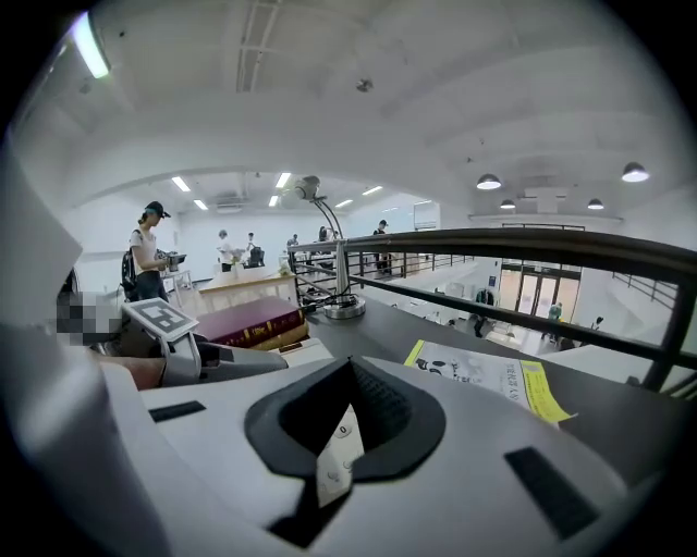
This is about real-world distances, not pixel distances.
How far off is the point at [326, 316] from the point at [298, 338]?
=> Measured point to point, the point at [298, 338] and the point at [326, 316] are 158 millimeters apart.
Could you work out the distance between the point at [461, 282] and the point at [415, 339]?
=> The real-world distance between the point at [461, 282] and the point at [415, 339] is approximately 7861 millimeters.
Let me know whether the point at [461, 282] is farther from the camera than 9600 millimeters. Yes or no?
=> no
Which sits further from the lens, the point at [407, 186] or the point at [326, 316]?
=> Given the point at [326, 316] and the point at [407, 186], the farther one from the lens is the point at [407, 186].
